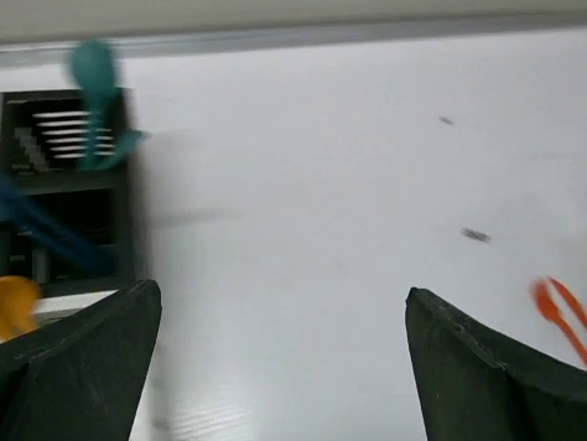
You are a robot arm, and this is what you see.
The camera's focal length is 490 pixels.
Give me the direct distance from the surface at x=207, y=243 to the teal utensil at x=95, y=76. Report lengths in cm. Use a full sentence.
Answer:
The distance of the surface at x=207, y=243 from the teal utensil at x=95, y=76 is about 22.9 cm.
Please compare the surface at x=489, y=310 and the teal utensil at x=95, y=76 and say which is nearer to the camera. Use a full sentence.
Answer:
Looking at the surface at x=489, y=310 and the teal utensil at x=95, y=76, what sits nearer the lens is the teal utensil at x=95, y=76.
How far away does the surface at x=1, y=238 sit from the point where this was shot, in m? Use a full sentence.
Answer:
The estimated depth of the surface at x=1, y=238 from the camera is 0.367 m.
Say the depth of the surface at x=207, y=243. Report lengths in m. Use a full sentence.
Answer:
The surface at x=207, y=243 is at a depth of 0.517 m.
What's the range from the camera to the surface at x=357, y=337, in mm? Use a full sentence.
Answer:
Relative to the camera, the surface at x=357, y=337 sits at a depth of 497 mm.
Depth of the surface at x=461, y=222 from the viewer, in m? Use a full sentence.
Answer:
The surface at x=461, y=222 is at a depth of 0.581 m.
